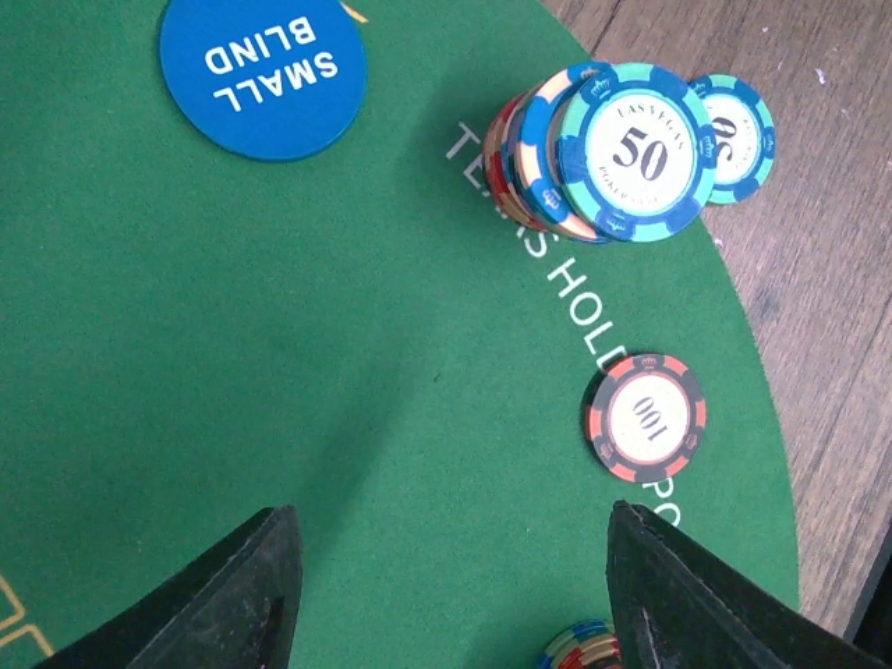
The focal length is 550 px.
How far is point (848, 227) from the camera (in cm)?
18.6
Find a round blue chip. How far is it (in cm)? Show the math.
Location: (265, 75)
Endpoints: (166, 80), (365, 80)
Apparent size = 365 − 166 = 199 px
Real size ≈ 4.8 cm
Distance = focal length × real size / apparent size = 550 × 4.8 / 199 = 13.3 cm
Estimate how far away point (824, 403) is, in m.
0.187
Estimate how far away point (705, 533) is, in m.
0.175
